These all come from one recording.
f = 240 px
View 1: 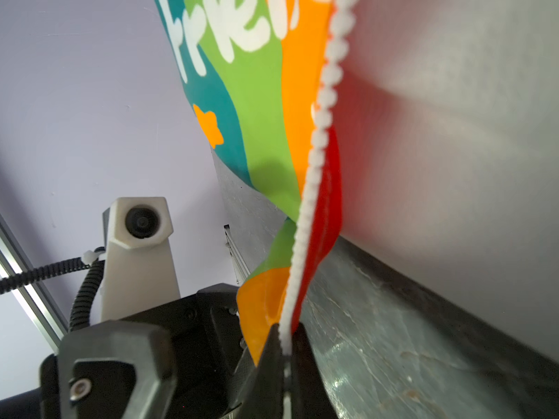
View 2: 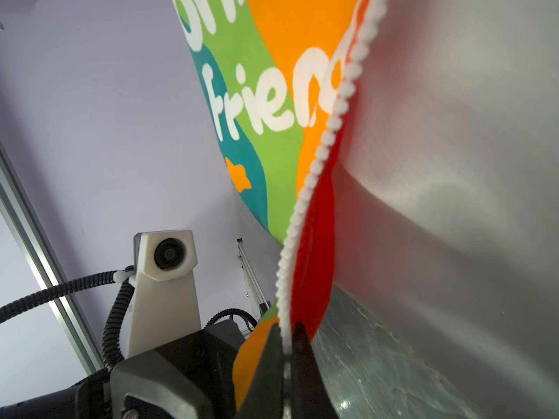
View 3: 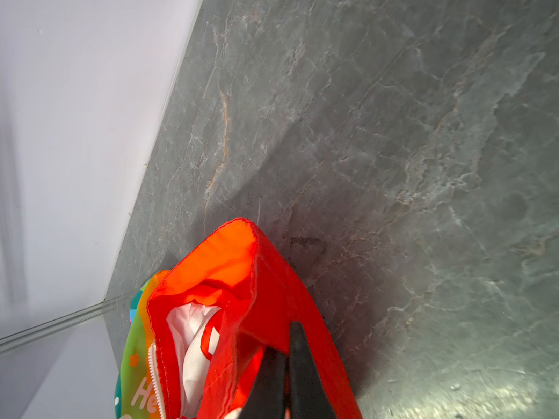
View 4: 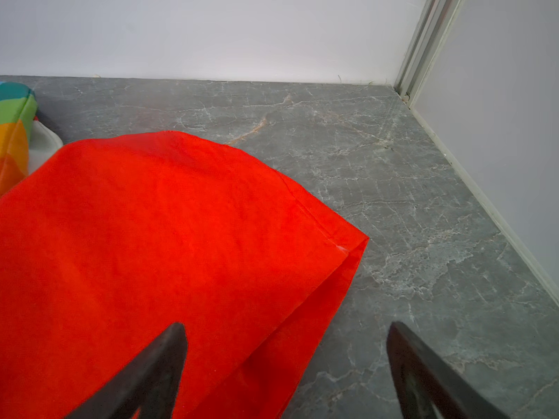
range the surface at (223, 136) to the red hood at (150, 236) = 6.1 inches
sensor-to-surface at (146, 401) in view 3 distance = 12.4 inches
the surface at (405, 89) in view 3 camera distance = 5.9 inches
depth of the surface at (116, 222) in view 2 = 20.2 inches
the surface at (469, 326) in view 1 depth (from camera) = 2.7 inches
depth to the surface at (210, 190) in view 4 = 7.6 inches
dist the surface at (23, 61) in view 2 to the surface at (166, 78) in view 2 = 8.4 inches
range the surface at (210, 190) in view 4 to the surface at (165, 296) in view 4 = 3.2 inches
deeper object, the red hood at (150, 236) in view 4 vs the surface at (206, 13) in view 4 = The surface at (206, 13) in view 4
